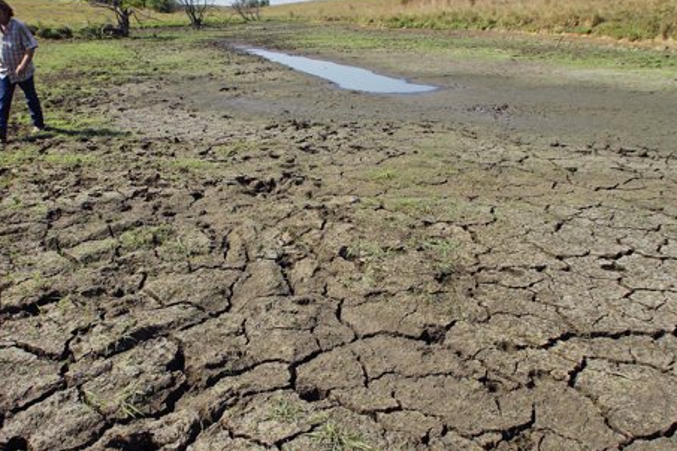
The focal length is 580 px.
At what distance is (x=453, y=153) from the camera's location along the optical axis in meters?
5.92

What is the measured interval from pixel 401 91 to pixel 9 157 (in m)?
6.46

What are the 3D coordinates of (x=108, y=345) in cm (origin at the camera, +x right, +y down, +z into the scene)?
(-104, 55, 255)

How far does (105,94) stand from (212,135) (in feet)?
11.8

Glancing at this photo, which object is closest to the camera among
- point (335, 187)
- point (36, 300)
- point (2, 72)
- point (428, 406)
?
point (428, 406)

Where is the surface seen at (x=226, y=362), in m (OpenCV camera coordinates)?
(-0.49, 0.60, 2.50)

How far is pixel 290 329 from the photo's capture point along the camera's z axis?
277 cm

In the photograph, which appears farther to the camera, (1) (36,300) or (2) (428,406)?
(1) (36,300)

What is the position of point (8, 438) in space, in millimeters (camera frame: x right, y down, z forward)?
(-1198, 773, 2004)

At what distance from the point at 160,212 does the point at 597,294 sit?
286 cm

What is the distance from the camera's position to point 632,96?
916 centimetres

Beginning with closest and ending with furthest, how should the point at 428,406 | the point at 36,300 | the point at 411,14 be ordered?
the point at 428,406 < the point at 36,300 < the point at 411,14

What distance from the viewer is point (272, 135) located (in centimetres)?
665

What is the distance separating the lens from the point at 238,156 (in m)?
5.70

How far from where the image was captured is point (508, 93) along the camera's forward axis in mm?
9735

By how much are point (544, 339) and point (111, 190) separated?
11.1ft

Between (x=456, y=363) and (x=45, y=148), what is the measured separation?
4.92 metres

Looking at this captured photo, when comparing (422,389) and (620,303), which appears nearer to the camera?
(422,389)

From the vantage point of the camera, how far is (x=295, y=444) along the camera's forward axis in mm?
2041

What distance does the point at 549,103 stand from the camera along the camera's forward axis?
345 inches

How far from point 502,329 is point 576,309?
46 cm

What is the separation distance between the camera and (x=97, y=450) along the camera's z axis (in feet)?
6.49

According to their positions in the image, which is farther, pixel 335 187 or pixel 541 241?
pixel 335 187
